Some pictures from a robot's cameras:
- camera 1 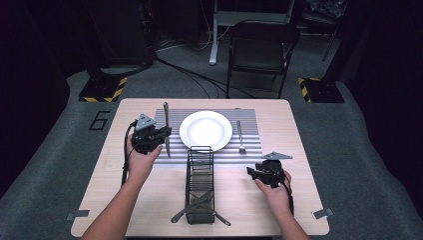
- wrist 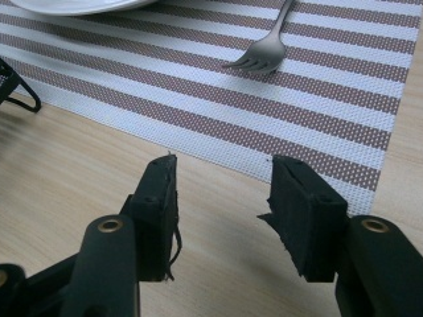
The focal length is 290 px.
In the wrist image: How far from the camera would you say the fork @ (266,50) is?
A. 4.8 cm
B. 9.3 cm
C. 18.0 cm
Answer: C
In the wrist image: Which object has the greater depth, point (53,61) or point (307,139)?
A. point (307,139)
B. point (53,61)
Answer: B
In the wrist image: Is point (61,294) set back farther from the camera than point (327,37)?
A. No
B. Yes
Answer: A
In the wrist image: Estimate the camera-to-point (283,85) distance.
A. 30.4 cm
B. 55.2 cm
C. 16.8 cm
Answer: C
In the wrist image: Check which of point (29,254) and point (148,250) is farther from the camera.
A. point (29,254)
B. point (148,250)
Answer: A
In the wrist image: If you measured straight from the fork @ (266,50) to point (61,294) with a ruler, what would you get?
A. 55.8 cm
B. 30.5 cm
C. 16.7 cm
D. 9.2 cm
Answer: C
